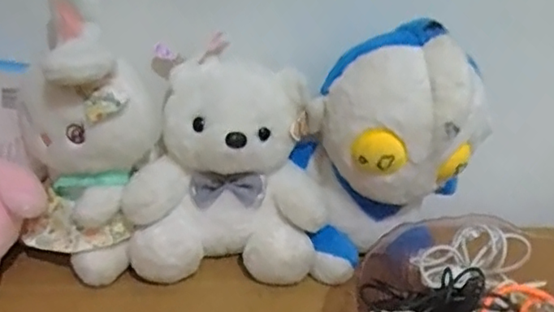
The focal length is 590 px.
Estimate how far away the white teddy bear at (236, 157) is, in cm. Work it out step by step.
Endpoints: (256, 65), (256, 280)
Real size ≈ 20.2 cm
Size in pixels = 280 - 65 = 215 px
Distance = focal length * real size / size in pixels = 590 * 20.2 / 215 = 55.4 cm
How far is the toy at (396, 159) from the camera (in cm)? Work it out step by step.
Endpoints: (311, 238), (485, 95)
Real size ≈ 21.3 cm
Size in pixels = sqrt((485 - 311)^2 + (238 - 95)^2) = 225 px
Distance = focal length * real size / size in pixels = 590 * 21.3 / 225 = 55.9 cm
